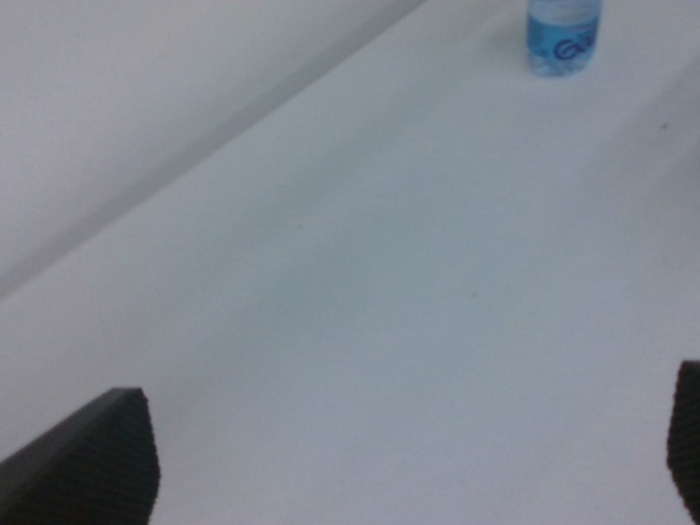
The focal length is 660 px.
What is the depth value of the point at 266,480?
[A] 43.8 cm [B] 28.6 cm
[A]
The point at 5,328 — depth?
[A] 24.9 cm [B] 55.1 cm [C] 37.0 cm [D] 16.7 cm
[B]
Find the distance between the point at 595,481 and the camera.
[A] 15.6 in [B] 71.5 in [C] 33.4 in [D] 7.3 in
[A]
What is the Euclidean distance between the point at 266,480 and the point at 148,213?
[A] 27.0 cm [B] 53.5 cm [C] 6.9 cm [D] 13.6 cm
[A]
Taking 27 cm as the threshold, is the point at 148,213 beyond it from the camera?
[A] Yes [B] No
[A]
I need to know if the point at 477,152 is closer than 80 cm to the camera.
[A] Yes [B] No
[A]
